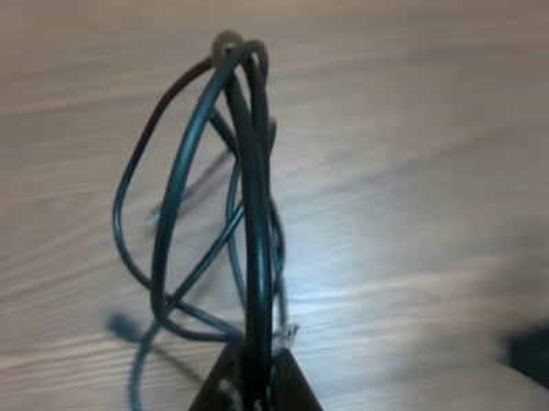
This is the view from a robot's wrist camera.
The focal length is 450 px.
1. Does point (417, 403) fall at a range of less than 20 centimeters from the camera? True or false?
false
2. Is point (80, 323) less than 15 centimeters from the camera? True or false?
false
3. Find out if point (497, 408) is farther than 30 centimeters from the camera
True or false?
true
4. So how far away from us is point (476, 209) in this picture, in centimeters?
Roughly 41.3 centimeters.
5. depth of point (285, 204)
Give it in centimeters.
Roughly 39.9 centimeters from the viewpoint.
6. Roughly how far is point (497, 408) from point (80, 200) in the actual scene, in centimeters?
roughly 39.1 centimeters
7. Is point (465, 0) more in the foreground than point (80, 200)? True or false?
false
